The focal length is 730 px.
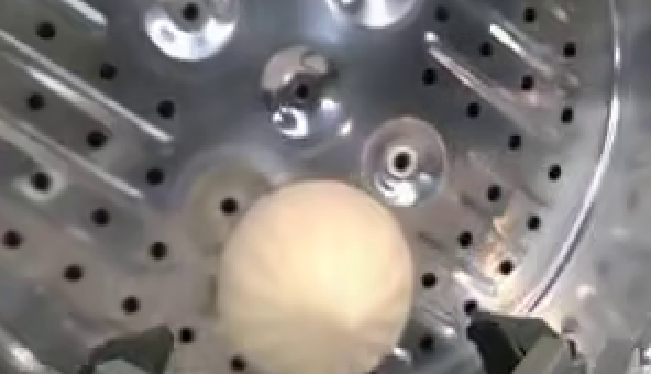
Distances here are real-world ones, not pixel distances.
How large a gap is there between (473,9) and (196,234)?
0.141 m

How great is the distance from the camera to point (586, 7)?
306mm

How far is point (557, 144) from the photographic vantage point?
12.43 inches

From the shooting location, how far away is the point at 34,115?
0.247 meters

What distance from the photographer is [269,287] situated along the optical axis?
24.1cm

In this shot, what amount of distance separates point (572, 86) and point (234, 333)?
17.6 cm

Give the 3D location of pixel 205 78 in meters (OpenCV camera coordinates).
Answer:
(-0.044, -0.040, 0.263)

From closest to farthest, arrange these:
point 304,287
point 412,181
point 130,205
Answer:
point 304,287 → point 130,205 → point 412,181

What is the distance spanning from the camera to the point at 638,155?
1.001 ft

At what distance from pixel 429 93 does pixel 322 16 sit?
5.4 cm

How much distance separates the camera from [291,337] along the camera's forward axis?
242 millimetres

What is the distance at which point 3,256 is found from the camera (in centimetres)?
25.3

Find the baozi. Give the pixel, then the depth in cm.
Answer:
(315, 282), 23.8 cm

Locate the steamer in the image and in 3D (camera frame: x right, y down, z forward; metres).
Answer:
[564, 16], at (0.099, -0.071, 0.305)

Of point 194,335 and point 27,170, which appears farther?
point 194,335

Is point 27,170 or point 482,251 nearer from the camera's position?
point 27,170

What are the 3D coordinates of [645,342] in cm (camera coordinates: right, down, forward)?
(11.5, 5.6, 26.9)

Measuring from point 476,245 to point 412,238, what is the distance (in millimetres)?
31

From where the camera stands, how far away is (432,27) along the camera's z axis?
0.287 meters
